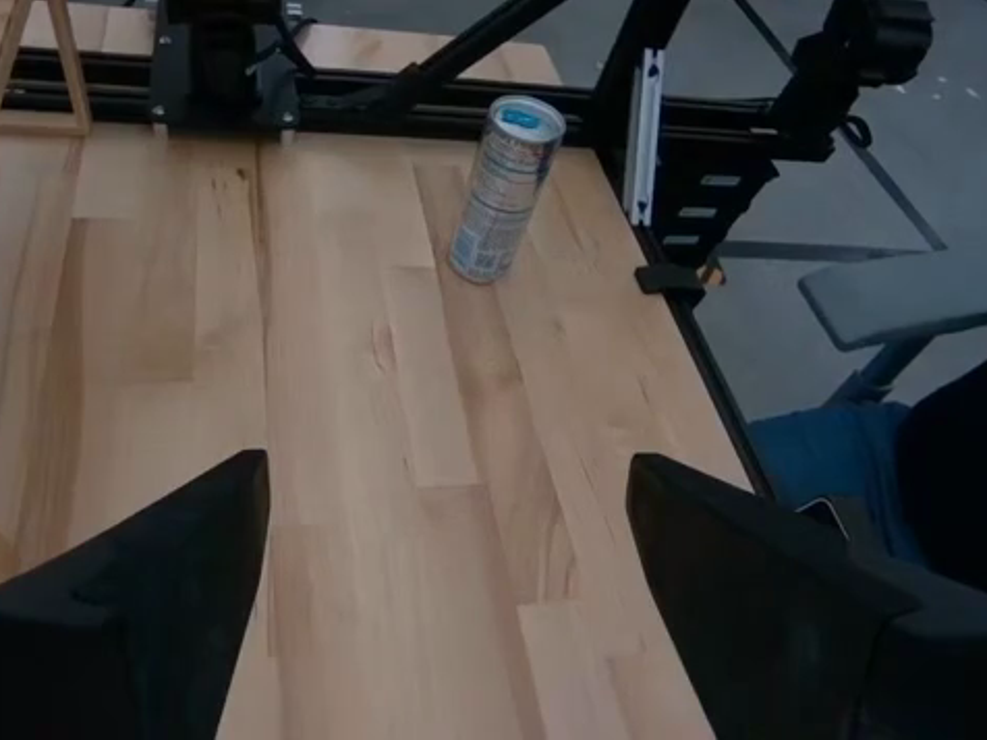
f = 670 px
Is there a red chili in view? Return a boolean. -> False
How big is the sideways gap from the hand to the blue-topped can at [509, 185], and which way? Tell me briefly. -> 6.0 centimetres right or so.
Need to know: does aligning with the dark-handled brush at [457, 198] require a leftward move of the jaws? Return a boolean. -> I'd need a view that shows the dark-handled brush, and this one doesn't.
